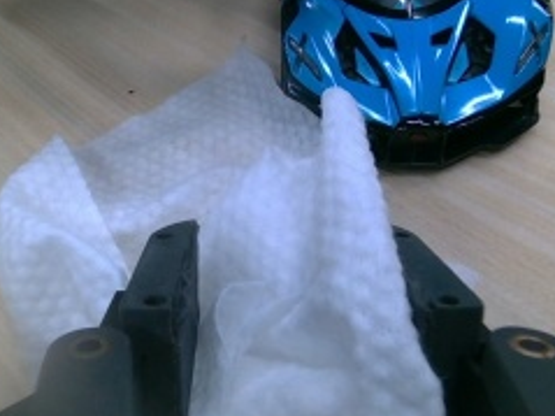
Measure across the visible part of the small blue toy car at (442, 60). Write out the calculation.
Physical span ≈ 6.2 cm
Edges: (282, 60), (544, 60)
Span in the image = 544 - 282 = 262 px
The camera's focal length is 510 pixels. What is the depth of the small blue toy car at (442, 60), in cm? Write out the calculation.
Distance from the camera = focal length × physical span / span in the image = 510 × 6.2 / 262 = 12.1 cm
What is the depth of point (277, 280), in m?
0.088
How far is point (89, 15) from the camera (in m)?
0.181
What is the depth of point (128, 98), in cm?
15.5
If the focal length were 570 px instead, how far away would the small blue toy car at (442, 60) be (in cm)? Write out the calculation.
Distance from the camera = focal length × physical span / span in the image = 570 × 6.2 / 262 = 13.5 cm
